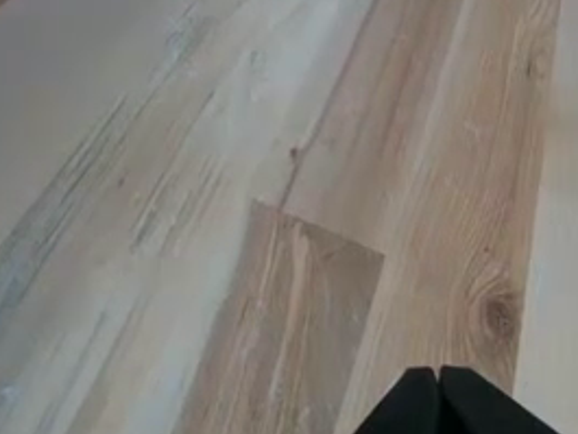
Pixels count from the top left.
Input: depth of the surface at (339,46)
[inches] Roughly is fine.
Output: 10
Input: What distance is the surface at (140,315) from the camera at? [inches] Roughly is fine.
Output: 7
Input: which of the surface at (312,129) and the surface at (507,57) does the camera see from farther away
Output: surface at (507,57)
